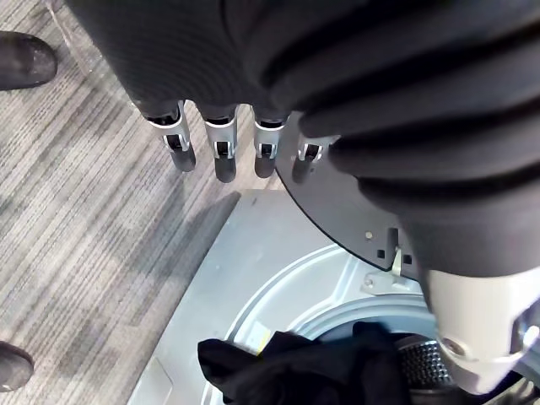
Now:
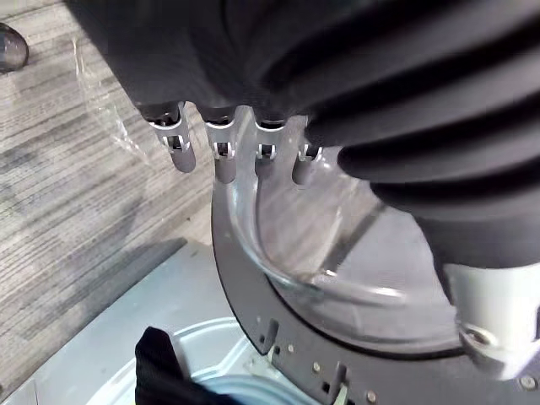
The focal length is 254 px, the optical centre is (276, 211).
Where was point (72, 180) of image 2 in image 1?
[112, 164]
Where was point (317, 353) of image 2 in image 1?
hidden
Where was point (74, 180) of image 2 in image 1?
[114, 163]
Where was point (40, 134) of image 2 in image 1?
[59, 125]
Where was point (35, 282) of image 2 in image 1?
[122, 274]
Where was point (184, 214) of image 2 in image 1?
hidden
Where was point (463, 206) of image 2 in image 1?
on the gripper
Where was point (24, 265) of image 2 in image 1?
[105, 261]
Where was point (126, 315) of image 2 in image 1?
[215, 279]
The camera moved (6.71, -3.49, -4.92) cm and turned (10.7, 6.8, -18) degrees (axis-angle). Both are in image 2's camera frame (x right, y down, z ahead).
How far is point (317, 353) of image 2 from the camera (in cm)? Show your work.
Match in image 1: hidden, so can't triangulate
Depth ≈ 26.6 cm
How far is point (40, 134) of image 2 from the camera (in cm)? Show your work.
Match in image 1: (59, 125)
Lens distortion: small
Corrected for the turn = (59, 125) rotated by (-10.7, -6.8, 18) degrees = (53, 100)
Shift in y = 100 - 134 = -34 px
Pixels from centre = 100 - 211 = -111 px
Depth = (focal length * move down - pixels from centre * move ahead) / shift = (254 * (-3.49) - (-111) * (-4.92)) / (-34) = (-886.46 - 546.12) / (-34) = -1432.58 / (-34) = 42.1 cm
